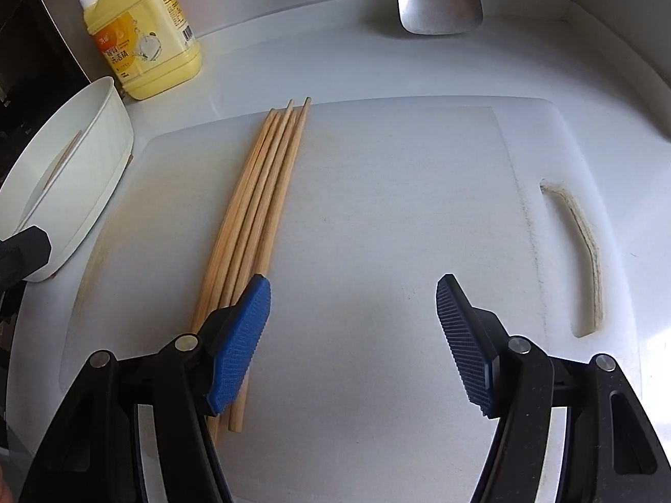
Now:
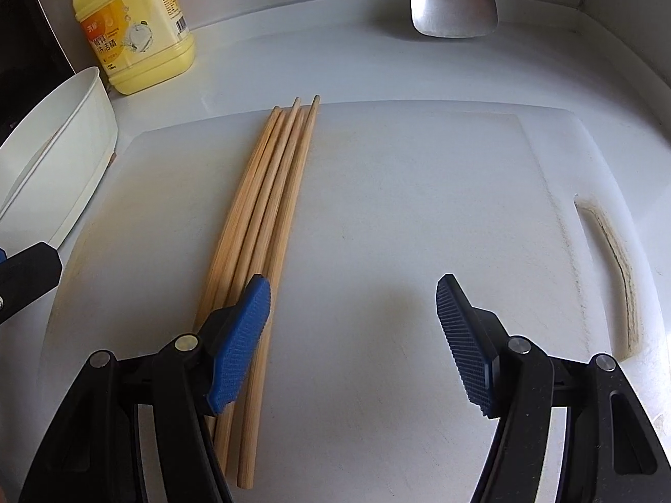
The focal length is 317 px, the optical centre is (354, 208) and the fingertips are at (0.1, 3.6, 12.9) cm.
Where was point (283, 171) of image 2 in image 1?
[275, 170]
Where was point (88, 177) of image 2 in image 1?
[108, 178]
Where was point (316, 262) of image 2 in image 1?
[300, 250]
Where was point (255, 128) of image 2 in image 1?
[253, 129]
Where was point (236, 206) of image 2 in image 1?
[234, 203]
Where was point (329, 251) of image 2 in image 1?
[311, 240]
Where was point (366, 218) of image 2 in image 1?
[345, 209]
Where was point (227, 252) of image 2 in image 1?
[224, 246]
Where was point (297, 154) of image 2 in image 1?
[288, 153]
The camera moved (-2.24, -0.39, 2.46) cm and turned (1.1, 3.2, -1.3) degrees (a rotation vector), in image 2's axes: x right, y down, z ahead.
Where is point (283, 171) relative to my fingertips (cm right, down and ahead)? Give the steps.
In image 1: (275, 170)
Lens distortion: small
Without the rotation = (275, 170) rotated by (-1.1, -3.2, 1.3) degrees = (257, 174)
Shift in x = 257 - 283 = -26 px
Pixels from centre = 257 - 354 = -97 px
Depth = (focal length * move right - pixels from centre * move ahead) / shift = (317 * (-2.24) - (-97) * 2.46) / (-26) = (-710.08 - (-238.62)) / (-26) = -471.46 / (-26) = 18.1 cm
Right of the camera = (x - centre x) * depth / focal length = (283 - 354) * 18.1 / 317 = -4.1 cm
Down from the camera = (y - centre y) * depth / focal length = (171 - 208) * 18.1 / 317 = -2.1 cm
Offset = (right, down, depth) - fingertips = (-4.1, -2.1, 18.1) - (0.1, 3.6, 12.9) = (-4.2, -5.7, 5.2) cm
Between the fingers? no
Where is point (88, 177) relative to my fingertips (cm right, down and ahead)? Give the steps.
In image 1: (108, 178)
Lens distortion: too large to triangulate
Depth by eye ~ 20.5 cm
Right of the camera ~ -23.5 cm
Down from the camera ~ -2.7 cm
Offset = (right, down, depth) - fingertips = (-23.5, -2.7, 20.5) - (0.1, 3.6, 12.9) = (-23.6, -6.3, 7.6) cm
Between the fingers? no
